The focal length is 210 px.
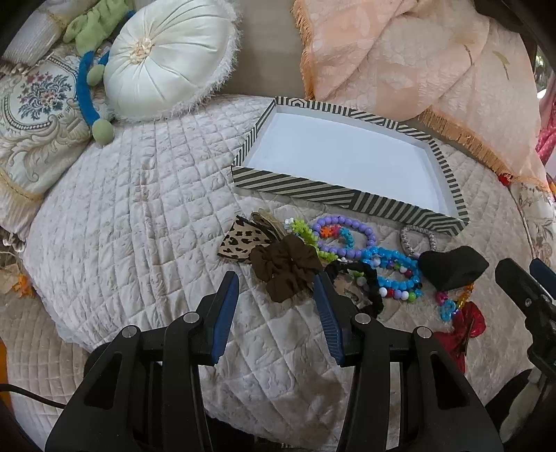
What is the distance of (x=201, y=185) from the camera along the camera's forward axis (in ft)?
0.907

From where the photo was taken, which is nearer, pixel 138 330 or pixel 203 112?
pixel 138 330

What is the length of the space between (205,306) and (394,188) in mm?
296

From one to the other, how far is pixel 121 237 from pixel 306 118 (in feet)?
1.212

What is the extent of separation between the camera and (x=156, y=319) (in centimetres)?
17.7

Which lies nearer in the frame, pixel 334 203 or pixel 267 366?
pixel 267 366

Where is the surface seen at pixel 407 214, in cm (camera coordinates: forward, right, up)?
(23.0, 16.3, 1.7)

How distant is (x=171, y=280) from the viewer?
0.198 metres

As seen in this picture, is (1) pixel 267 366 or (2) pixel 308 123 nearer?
(1) pixel 267 366

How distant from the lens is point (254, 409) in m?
0.137

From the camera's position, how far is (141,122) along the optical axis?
39.6 cm

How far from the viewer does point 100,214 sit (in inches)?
9.75

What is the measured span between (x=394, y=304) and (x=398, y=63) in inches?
18.41

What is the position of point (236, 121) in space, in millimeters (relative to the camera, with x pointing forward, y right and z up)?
(375, -75, 205)

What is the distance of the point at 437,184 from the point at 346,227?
0.218 m

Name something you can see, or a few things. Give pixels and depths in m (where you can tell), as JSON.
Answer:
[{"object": "purple bead bracelet", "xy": [342, 236]}, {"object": "thin black hair tie", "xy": [371, 282]}, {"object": "striped tray", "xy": [347, 200], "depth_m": 0.236}, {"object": "sparkly silver band", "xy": [413, 236]}, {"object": "round white pleated cushion", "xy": [166, 58], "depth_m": 0.300}, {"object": "brown scrunchie", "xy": [285, 264], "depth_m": 0.169}]

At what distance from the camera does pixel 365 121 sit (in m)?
0.354

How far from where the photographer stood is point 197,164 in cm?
30.4
